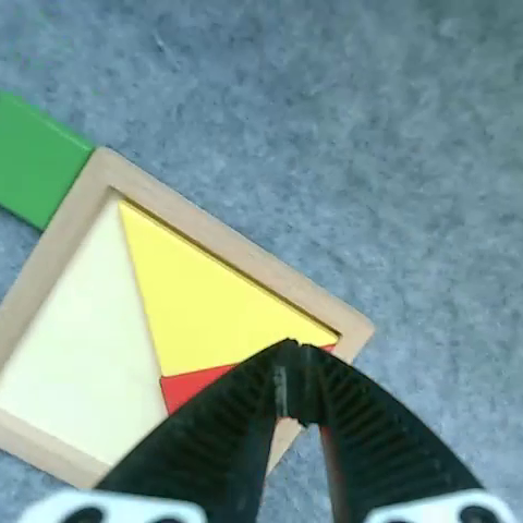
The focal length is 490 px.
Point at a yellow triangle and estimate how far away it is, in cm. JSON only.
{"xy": [213, 316], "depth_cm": 18.5}
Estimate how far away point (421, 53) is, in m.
0.182
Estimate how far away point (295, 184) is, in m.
0.187
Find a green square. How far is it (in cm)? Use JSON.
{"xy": [26, 158], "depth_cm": 17.0}
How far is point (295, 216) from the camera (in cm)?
18.9
